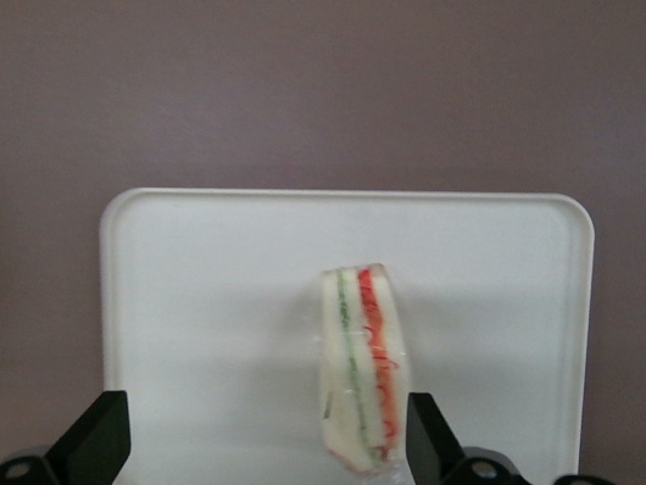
The distance between the lens and point (497, 138) is 37.3 cm.
The segment joining point (616, 291) and the tray located at (195, 313) has a length of 33.8 cm.
Measured point to point, point (272, 451) and point (497, 138) are 30.7 cm apart.
